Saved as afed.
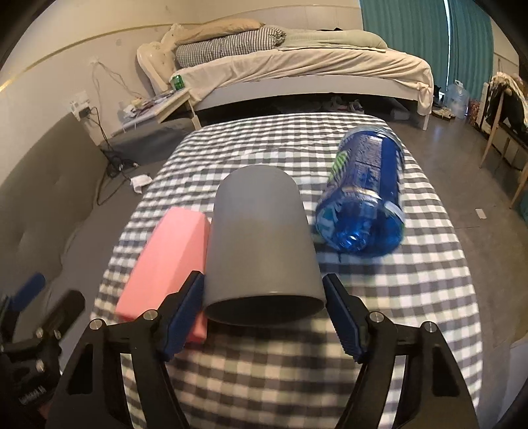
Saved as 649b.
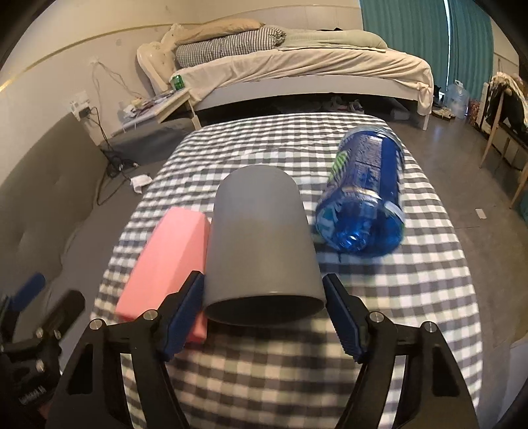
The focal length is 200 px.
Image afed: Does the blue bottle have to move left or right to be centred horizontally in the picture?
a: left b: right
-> a: left
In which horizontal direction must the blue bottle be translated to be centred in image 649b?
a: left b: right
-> a: left
